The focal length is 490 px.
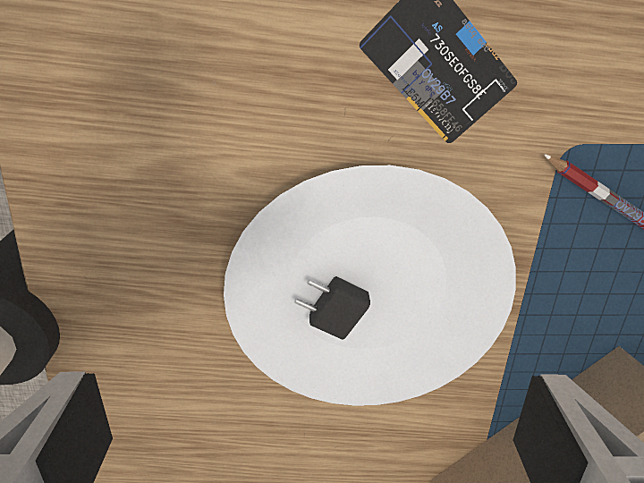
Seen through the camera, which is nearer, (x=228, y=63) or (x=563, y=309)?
(x=228, y=63)

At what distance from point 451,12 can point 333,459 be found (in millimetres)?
388

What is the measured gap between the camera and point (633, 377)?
0.377 metres

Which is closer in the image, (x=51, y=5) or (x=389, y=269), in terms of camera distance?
(x=51, y=5)

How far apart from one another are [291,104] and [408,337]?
0.662 ft

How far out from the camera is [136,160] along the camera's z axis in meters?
0.319

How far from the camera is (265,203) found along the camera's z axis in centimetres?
33.6

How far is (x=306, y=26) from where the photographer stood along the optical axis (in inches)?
11.11

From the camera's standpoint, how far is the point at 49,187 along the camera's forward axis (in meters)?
0.327

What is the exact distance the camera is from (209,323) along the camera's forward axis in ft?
1.262

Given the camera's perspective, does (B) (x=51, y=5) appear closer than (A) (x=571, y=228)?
Yes

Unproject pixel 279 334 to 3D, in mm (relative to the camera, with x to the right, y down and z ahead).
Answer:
(-32, 71, 377)

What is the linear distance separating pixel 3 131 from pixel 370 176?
0.759 ft

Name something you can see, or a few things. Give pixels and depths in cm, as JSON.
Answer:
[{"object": "pencil", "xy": [597, 190], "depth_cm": 32.5}, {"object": "plate", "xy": [387, 252], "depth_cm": 35.1}, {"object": "card", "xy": [438, 63], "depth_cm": 29.3}, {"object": "charger", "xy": [336, 307], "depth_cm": 35.0}]

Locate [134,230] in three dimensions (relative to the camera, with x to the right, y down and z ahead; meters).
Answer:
(-0.130, -0.008, 0.344)

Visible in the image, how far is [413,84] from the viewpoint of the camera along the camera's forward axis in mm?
298

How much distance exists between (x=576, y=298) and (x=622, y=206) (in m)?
0.082

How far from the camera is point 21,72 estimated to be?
292 mm
